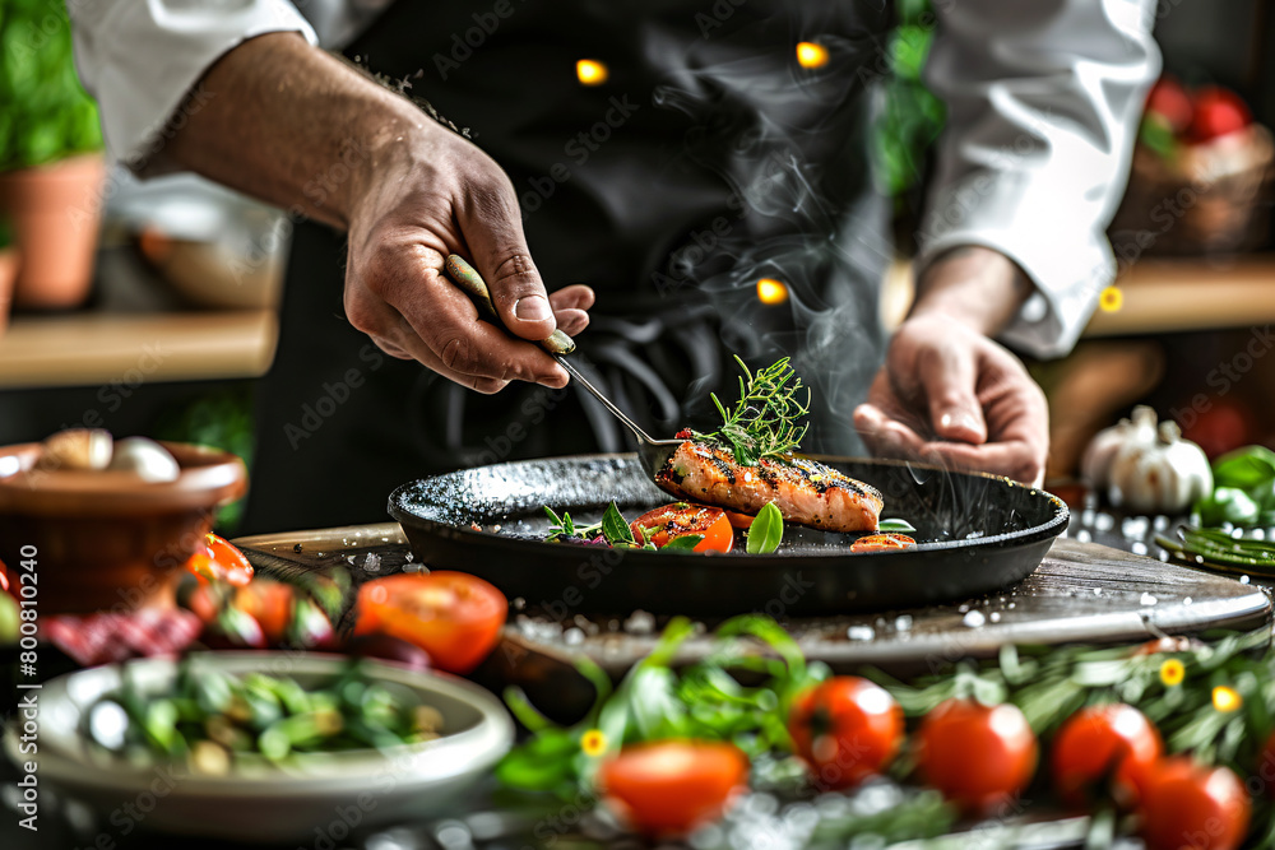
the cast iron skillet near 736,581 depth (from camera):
72.7 centimetres
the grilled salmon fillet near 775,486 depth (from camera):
86.4 centimetres
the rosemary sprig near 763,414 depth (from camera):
88.8 centimetres
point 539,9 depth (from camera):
102.5 centimetres
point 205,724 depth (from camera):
61.2 centimetres
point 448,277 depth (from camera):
83.3 centimetres
